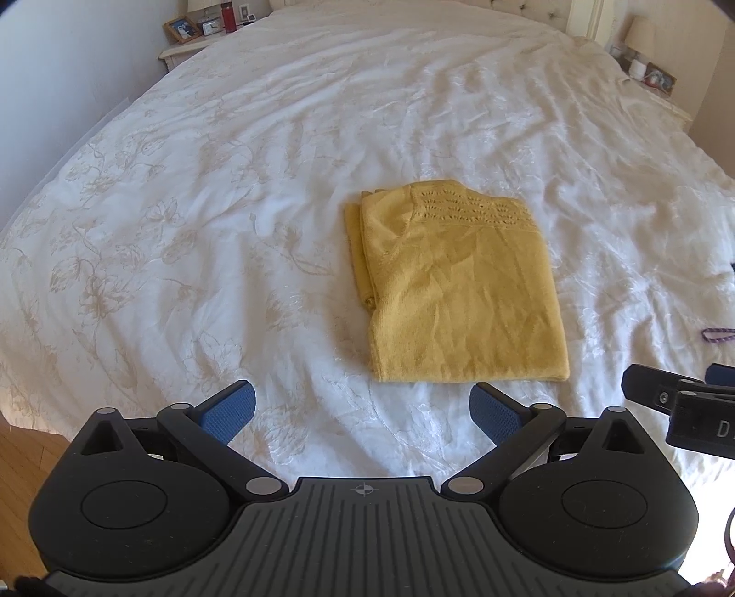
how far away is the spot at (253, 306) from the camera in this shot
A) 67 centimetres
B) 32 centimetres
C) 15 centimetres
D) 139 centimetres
B) 32 centimetres
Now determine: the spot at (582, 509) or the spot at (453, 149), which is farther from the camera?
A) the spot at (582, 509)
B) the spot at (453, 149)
B) the spot at (453, 149)
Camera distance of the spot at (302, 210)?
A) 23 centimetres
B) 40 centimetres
B) 40 centimetres
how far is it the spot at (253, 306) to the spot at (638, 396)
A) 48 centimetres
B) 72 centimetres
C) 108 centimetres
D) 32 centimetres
D) 32 centimetres
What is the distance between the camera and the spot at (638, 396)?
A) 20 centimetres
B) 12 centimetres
B) 12 centimetres
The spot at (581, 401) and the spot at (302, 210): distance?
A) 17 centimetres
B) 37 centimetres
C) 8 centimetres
B) 37 centimetres
